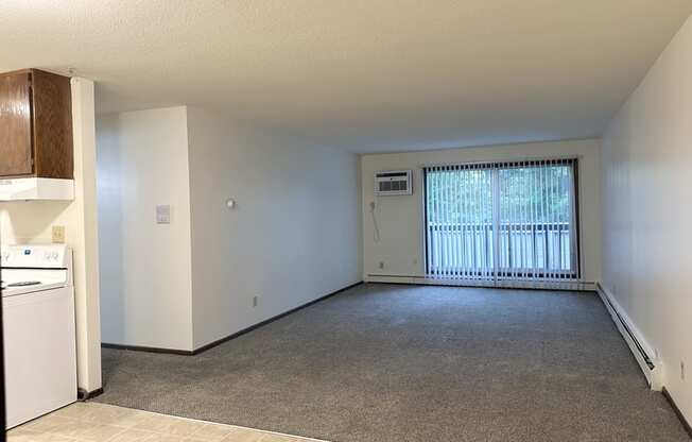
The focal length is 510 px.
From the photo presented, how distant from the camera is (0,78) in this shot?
352cm

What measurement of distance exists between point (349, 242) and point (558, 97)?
4.41m

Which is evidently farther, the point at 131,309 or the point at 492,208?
the point at 492,208

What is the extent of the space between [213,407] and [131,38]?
2.37 metres

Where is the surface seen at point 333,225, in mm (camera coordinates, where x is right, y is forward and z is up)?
(-186, 7715, -73)

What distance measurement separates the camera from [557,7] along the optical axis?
2.61 meters

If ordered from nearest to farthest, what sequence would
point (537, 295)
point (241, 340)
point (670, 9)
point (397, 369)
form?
point (670, 9) → point (397, 369) → point (241, 340) → point (537, 295)

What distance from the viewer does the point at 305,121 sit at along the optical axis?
5.57 metres

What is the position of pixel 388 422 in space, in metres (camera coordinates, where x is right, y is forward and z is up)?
(0.26, 3.09, -1.23)

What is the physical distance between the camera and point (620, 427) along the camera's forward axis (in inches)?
115

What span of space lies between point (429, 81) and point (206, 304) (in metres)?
2.87

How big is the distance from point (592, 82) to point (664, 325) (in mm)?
1979

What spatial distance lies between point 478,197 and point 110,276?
5.49m

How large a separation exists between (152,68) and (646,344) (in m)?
4.25

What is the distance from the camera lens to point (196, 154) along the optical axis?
473 cm

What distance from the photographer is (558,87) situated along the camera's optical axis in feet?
14.1

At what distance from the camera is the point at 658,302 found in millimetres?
3582

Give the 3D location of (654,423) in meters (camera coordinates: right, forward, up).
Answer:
(1.82, 2.99, -1.20)

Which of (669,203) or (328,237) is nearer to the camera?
(669,203)

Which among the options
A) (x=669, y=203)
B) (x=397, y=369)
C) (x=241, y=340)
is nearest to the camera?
(x=669, y=203)

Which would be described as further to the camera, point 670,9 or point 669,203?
point 669,203

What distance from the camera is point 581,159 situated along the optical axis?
7508mm

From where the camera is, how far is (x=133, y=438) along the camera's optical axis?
2945 millimetres
